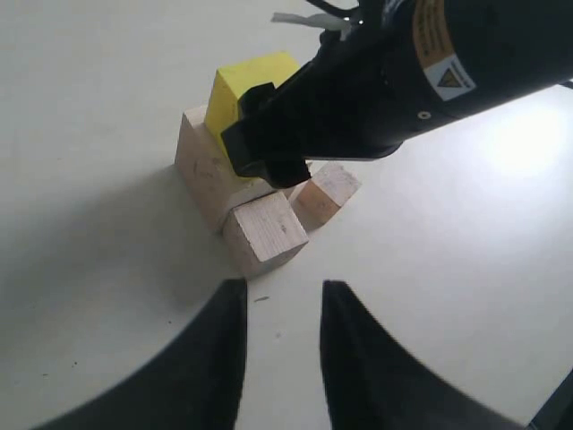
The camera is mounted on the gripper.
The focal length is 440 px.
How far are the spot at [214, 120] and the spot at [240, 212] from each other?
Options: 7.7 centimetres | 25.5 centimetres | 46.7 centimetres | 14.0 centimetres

7.7 centimetres

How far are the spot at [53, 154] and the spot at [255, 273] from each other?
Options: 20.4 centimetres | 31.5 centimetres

20.4 centimetres

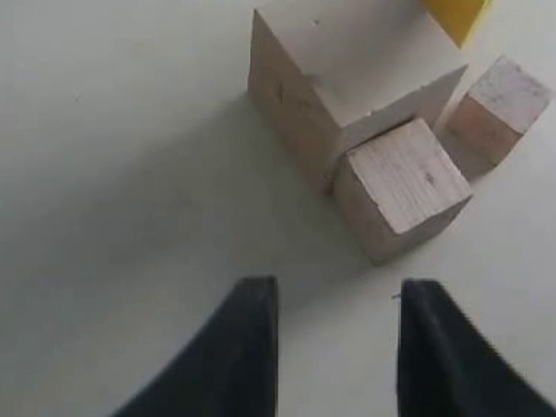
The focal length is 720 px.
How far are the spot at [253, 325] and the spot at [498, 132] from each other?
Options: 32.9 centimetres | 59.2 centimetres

32.9 centimetres

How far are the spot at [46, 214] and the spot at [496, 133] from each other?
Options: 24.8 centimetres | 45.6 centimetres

24.8 centimetres

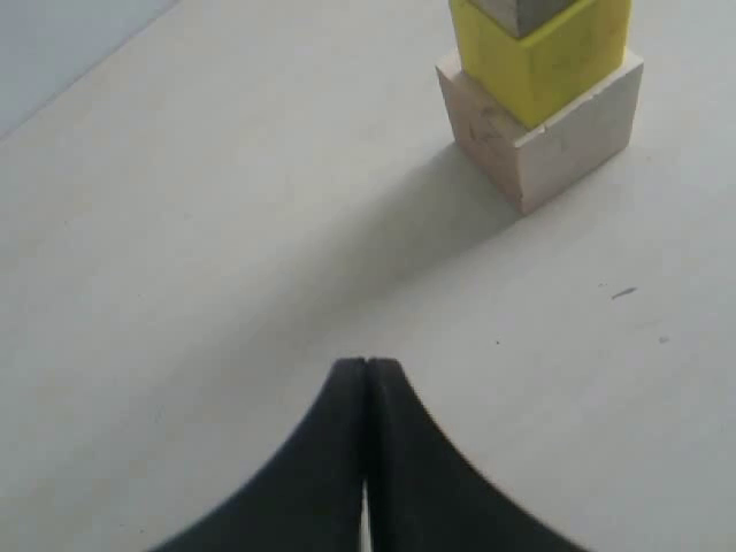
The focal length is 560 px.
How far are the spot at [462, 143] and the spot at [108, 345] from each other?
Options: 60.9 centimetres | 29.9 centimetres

29.9 centimetres

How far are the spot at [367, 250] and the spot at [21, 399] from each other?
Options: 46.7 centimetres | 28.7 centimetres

28.7 centimetres

